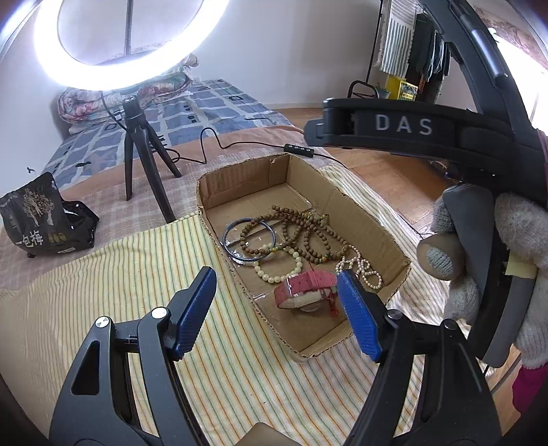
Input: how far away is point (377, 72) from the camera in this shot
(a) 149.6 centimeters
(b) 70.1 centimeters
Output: (a)
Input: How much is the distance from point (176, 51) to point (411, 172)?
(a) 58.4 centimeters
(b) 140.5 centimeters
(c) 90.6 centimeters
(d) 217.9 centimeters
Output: (b)
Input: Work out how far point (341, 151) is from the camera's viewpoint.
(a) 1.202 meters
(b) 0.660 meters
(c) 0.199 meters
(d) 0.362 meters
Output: (a)
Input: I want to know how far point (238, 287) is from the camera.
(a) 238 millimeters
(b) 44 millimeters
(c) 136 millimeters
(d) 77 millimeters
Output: (a)
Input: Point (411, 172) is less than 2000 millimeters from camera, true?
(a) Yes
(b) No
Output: (a)
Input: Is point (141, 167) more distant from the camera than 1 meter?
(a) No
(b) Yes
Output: (a)
